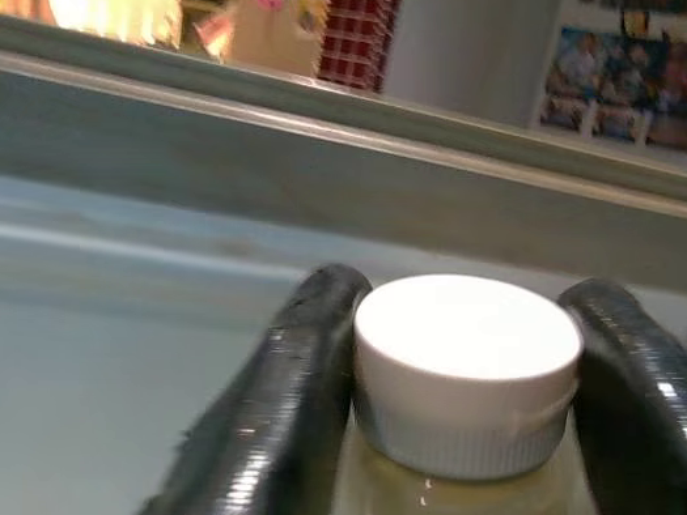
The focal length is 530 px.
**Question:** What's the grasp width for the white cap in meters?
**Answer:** 0.03

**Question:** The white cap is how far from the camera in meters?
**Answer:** 0.07

